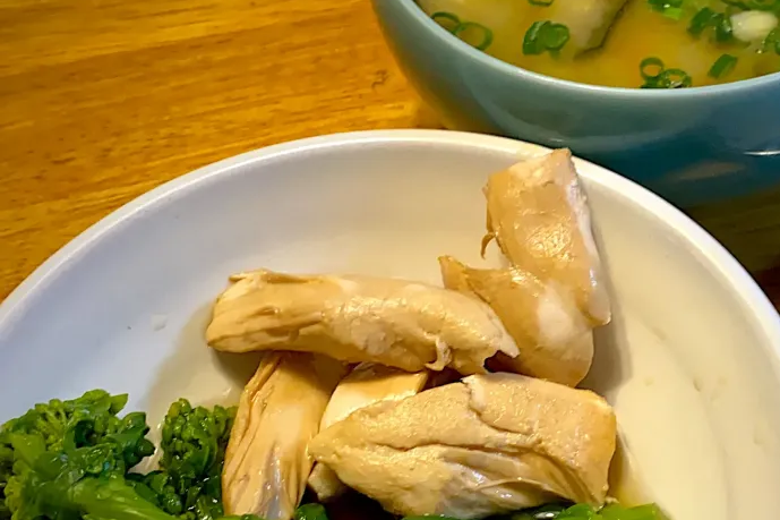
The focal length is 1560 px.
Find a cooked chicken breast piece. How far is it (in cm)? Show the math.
Pixel: (357, 322)
Opposite edges: (214, 308), (511, 338)
Size in pixels = sqrt((511 - 214)^2 + (338 - 308)^2) = 299 px
Actual size ≈ 6.4 cm
Distance = focal length * actual size / size in pixels = 1560 * 6.4 / 299 = 33.4 cm
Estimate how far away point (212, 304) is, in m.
0.351
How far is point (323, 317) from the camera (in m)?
0.332
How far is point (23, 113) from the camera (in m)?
0.434
